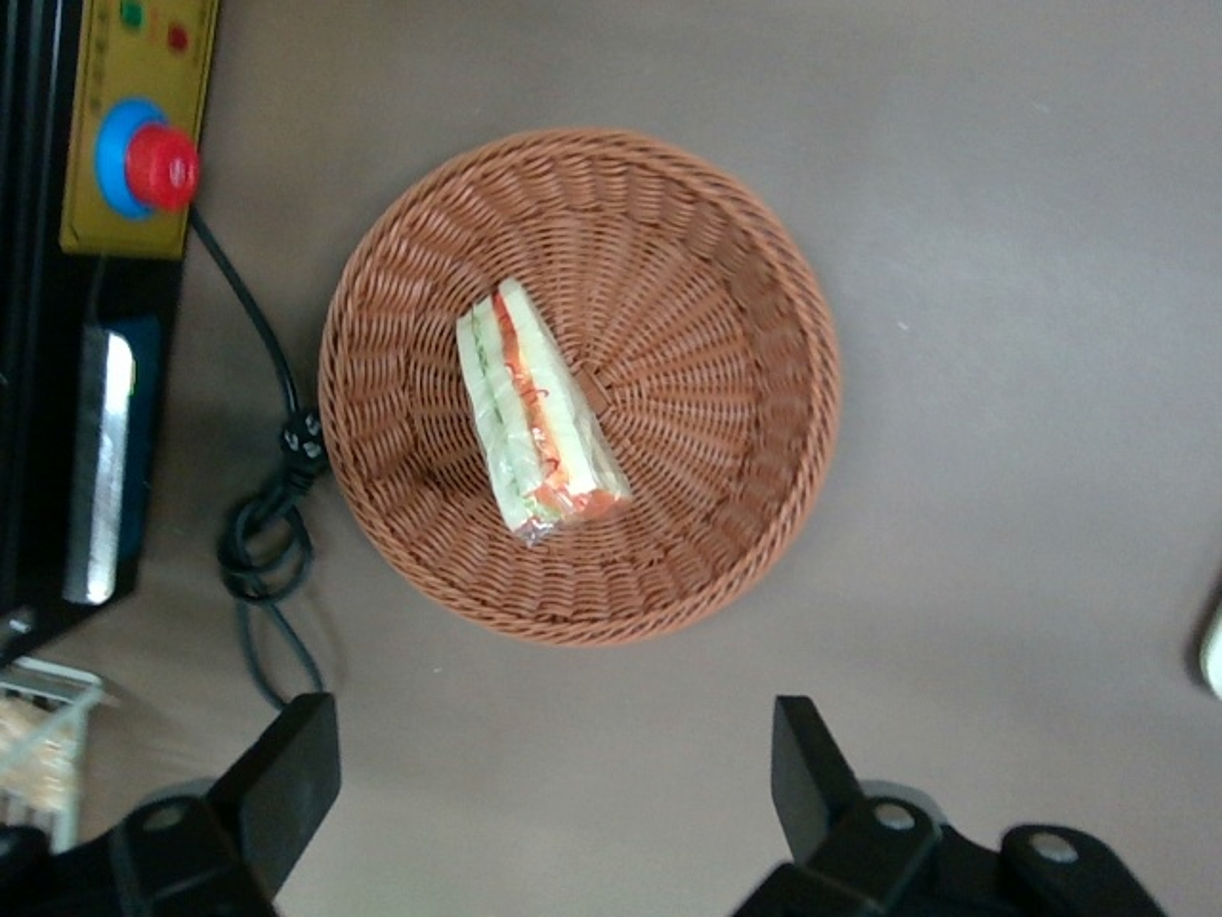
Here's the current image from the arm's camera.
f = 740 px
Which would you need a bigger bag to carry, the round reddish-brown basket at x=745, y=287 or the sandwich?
the round reddish-brown basket
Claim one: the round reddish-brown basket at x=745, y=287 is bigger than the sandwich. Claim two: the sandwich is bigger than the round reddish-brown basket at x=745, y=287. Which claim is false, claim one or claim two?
claim two
